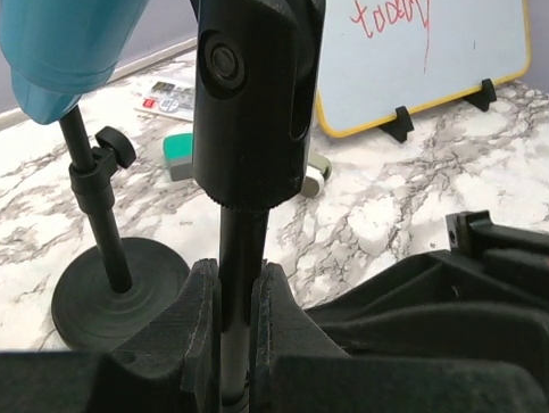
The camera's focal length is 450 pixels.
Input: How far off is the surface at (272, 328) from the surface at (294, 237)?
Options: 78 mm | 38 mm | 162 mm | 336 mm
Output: 336 mm
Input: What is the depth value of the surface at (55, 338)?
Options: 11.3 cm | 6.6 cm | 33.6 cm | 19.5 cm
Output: 33.6 cm
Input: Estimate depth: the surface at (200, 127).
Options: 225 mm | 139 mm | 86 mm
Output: 86 mm
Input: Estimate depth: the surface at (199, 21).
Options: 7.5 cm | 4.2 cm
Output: 7.5 cm
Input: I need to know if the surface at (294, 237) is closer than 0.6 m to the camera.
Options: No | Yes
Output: Yes
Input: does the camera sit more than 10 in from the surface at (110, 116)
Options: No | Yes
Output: Yes
